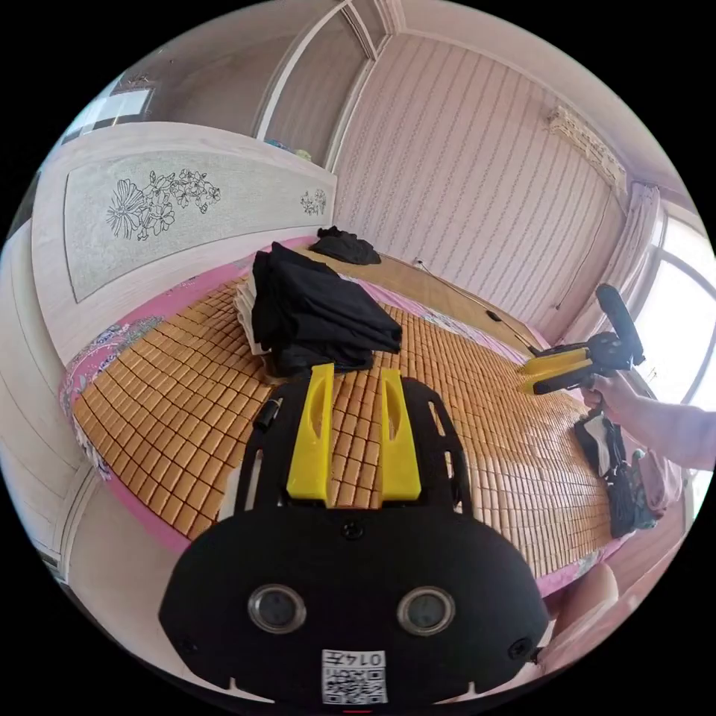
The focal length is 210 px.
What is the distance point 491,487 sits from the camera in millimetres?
359

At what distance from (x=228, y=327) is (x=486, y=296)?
2209 millimetres

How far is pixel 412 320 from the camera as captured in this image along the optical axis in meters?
0.834

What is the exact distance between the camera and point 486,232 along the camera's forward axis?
57.78 inches

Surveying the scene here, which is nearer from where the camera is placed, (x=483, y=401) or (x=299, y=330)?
(x=299, y=330)

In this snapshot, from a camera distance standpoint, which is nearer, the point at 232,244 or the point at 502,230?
the point at 232,244

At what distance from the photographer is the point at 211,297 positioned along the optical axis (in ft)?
1.763

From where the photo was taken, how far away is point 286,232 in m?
1.073

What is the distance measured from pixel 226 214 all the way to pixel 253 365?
2.298 feet

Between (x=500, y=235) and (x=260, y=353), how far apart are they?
2.158 meters

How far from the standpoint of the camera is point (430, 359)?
652 millimetres

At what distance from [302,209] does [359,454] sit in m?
1.467

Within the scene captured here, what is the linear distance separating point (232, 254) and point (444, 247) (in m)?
1.730

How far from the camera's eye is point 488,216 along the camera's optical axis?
1375mm

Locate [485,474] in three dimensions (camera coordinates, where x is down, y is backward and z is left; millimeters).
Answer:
(243, -380, -278)

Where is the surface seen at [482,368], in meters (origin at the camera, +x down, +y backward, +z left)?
(0.015, -0.732, -0.473)

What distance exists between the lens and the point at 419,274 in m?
1.579

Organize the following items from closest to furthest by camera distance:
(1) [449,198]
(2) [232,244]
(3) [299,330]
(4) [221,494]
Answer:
1. (4) [221,494]
2. (3) [299,330]
3. (2) [232,244]
4. (1) [449,198]

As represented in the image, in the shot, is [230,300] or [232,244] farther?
[232,244]

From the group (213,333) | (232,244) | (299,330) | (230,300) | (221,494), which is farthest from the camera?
(232,244)

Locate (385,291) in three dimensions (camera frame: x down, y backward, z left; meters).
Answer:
(-0.366, -1.001, -0.126)

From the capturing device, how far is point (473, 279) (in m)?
1.775

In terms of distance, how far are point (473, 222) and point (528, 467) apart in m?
1.934
